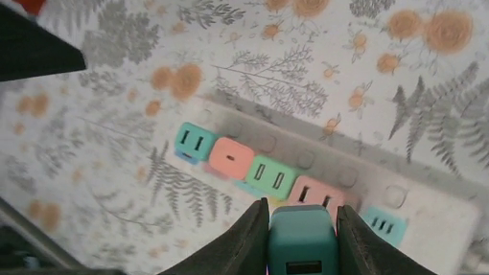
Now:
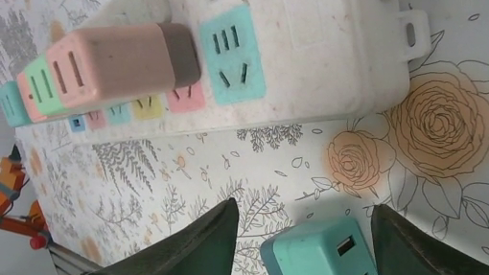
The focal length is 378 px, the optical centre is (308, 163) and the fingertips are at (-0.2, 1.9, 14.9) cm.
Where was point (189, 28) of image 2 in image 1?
[361, 201]
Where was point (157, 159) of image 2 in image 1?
[228, 213]
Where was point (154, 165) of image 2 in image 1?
[221, 214]
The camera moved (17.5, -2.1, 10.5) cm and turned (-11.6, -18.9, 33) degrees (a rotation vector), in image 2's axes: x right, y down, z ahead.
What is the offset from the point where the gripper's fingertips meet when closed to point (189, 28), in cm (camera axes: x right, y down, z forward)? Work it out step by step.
In image 1: (361, 201)
Lens distortion: small
Without the rotation = (361, 201) rotated by (11.6, 18.9, -33) degrees = (485, 50)
Disparity in x = 485 − 189 = 296 px
Pixels from centre = 485 − 308 = 177 px
Depth = (focal length × move right − pixels from centre × move ahead) / disparity = (378 × 17.5 − 177 × 10.5) / 296 = (6615 − 1858.5) / 296 = 4756.5 / 296 = 16.1 cm
Right of the camera = (x − centre x) × depth / focal length = (189 − 308) × 16.1 / 378 = -5.1 cm
Down from the camera = (y − centre y) × depth / focal length = (28 − 163) × 16.1 / 378 = -5.8 cm
Offset = (right, down, depth) − fingertips = (-5.1, -5.8, 16.1) − (-0.2, 1.9, 14.9) = (-4.9, -7.7, 1.2) cm
Between the fingers? no
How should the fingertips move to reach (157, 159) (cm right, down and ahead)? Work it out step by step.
In image 1: (228, 213)
Lens distortion: small
Without the rotation = (228, 213) rotated by (11.6, 18.9, -33) degrees = (366, 139)
Disparity in x = 366 − 157 = 209 px
Pixels from centre = 366 − 308 = 58 px
Depth = (focal length × move right − pixels from centre × move ahead) / disparity = (378 × 17.5 − 58 × 10.5) / 209 = (6615 − 609) / 209 = 6006 / 209 = 28.7 cm
Right of the camera = (x − centre x) × depth / focal length = (157 − 308) × 28.7 / 378 = -11.5 cm
Down from the camera = (y − centre y) × depth / focal length = (159 − 163) × 28.7 / 378 = -0.3 cm
Offset = (right, down, depth) − fingertips = (-11.5, -0.3, 28.7) − (-0.2, 1.9, 14.9) = (-11.3, -2.2, 13.8) cm
Between the fingers? no
